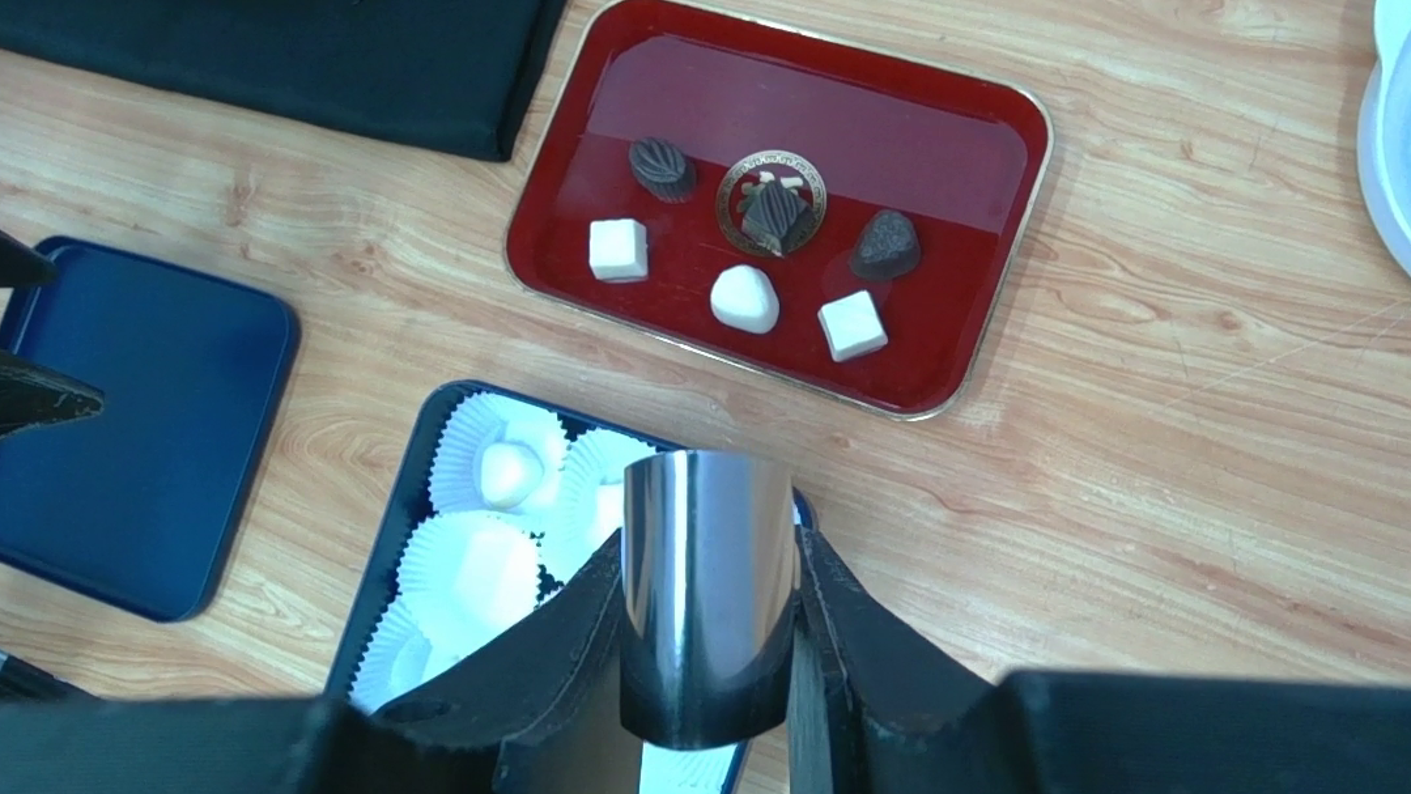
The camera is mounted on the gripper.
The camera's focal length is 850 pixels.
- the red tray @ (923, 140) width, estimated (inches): 6.5
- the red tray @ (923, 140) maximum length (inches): 9.4
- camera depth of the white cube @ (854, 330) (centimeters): 39.1
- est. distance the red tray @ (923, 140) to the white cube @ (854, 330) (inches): 4.1
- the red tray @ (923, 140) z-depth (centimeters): 41.0
